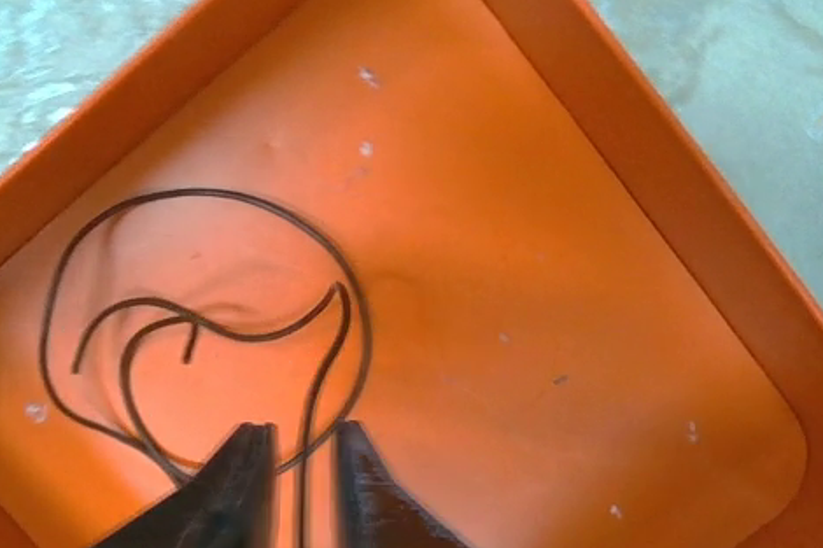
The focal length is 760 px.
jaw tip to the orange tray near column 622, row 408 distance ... 9.6 cm
